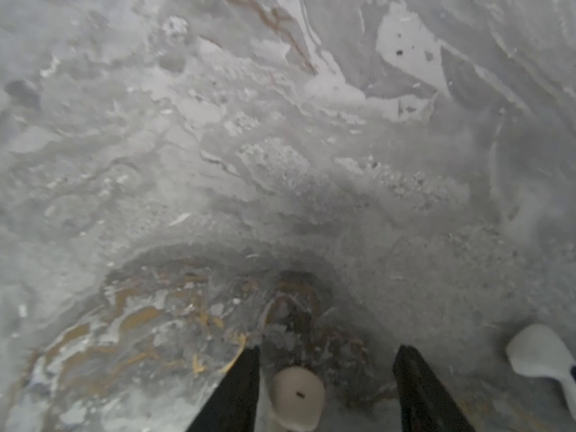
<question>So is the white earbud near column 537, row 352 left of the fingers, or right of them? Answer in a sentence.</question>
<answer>Pretty sure it's right.</answer>
